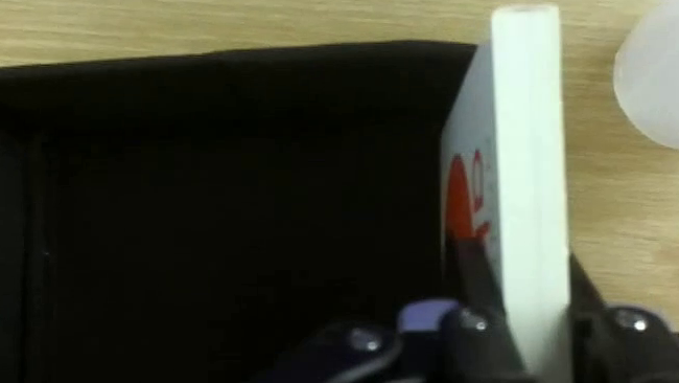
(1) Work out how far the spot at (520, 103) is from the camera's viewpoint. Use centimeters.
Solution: 14.3 centimeters.
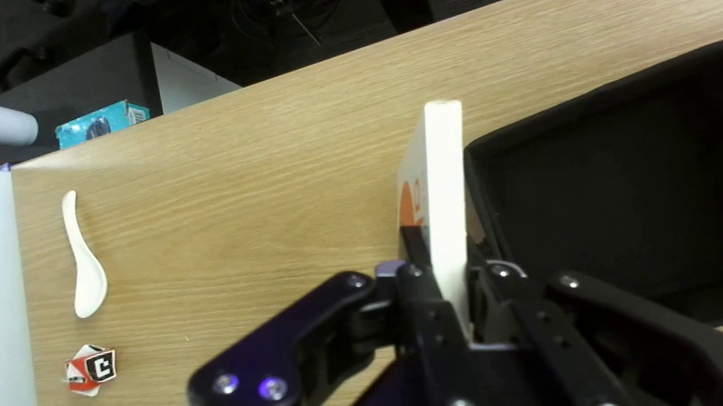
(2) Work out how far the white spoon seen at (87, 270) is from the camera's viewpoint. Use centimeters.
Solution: 44.1 centimeters.
